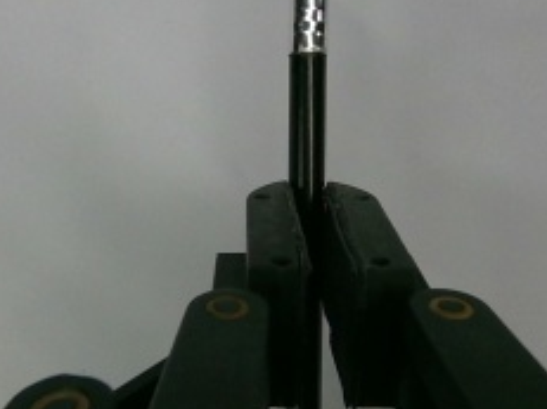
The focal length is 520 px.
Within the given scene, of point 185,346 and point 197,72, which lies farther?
point 197,72

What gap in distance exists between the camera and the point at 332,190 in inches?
3.63

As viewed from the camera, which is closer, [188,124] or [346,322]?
[346,322]

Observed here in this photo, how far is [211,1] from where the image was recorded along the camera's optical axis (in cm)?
15.2

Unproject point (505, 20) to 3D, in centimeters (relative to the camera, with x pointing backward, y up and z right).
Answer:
(-14.9, 5.4, 6.7)

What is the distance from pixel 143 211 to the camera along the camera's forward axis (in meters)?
0.147

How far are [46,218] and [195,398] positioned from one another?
11.1cm

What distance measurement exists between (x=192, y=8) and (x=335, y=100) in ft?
0.166

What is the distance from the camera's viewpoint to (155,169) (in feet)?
0.485

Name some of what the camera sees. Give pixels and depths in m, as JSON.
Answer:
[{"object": "brush", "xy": [306, 112], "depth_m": 0.086}]

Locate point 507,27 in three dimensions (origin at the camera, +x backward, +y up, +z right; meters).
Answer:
(-0.149, 0.052, 0.068)

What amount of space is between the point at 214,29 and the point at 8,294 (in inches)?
3.83

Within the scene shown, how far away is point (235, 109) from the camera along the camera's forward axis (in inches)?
5.86

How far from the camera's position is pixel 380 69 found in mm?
149

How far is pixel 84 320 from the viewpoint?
14.5cm

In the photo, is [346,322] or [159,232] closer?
[346,322]

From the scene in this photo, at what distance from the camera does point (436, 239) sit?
145 mm
